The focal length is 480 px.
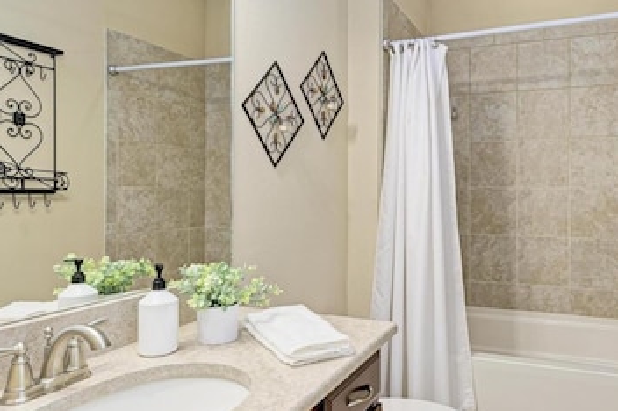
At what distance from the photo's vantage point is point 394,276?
2.20 metres

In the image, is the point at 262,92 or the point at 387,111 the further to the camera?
the point at 387,111

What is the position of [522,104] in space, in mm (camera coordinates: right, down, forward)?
(1325, -628, 2789)

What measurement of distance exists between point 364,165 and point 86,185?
1355 mm

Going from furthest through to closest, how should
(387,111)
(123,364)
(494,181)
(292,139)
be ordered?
(494,181), (387,111), (292,139), (123,364)

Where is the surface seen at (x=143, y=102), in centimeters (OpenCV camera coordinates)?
(-41, -27, 133)

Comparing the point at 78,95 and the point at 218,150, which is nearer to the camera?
the point at 78,95

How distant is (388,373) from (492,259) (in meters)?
1.13

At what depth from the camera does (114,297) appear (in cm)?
127

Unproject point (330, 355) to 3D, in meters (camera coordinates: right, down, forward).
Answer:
(0.06, 0.35, 1.16)

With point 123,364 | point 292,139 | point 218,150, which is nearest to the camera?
point 123,364

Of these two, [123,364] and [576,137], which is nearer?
[123,364]

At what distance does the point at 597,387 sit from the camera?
1901 millimetres

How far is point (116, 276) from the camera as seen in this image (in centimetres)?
129

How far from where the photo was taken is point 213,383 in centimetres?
114

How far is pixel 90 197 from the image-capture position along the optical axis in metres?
1.21

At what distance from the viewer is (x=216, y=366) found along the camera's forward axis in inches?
44.8

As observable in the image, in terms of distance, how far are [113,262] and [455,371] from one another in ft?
5.24

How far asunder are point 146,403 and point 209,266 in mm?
388

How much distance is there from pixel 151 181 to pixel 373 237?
1193 millimetres

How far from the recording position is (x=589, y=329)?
102 inches

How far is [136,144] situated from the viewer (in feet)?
4.34

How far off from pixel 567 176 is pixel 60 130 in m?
2.58
